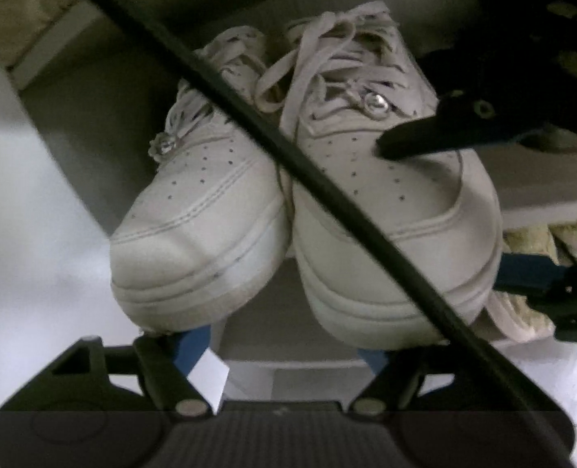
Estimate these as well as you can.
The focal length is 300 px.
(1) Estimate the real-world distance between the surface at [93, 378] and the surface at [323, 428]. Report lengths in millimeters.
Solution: 61 mm
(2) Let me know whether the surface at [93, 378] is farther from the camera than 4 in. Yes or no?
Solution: no
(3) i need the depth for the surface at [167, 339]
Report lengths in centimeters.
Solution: 10.5 cm
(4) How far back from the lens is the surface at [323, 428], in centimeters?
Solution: 5.2 cm
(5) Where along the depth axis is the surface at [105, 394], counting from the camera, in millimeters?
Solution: 57 mm
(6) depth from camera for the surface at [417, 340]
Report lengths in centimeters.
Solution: 8.4 cm
